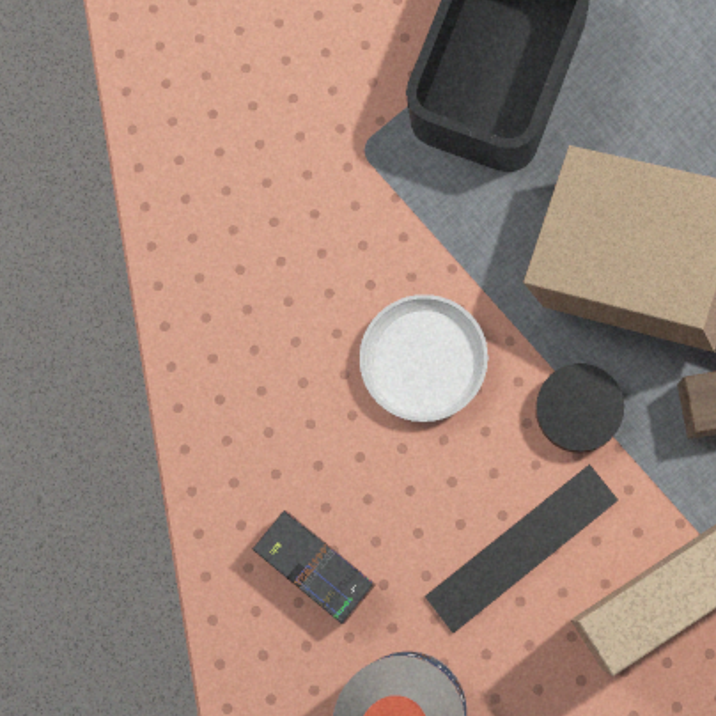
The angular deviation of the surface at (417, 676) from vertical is 36 degrees.
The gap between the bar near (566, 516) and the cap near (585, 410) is 0.6 centimeters.
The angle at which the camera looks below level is 80 degrees.
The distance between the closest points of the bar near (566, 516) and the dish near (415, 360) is 6.6 centimeters.
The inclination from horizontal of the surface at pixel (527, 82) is 0 degrees.
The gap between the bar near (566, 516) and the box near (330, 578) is 2.6 centimeters.
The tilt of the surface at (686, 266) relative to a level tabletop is 16 degrees.
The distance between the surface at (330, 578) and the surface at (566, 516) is 13.0 centimeters.
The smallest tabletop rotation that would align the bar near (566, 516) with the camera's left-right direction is 37 degrees.
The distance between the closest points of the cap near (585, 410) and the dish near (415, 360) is 3.0 centimeters.
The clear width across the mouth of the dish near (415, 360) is 6.5 centimeters.
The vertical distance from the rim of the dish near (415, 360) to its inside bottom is 0.9 centimeters.
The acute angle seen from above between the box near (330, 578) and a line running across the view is 40 degrees.
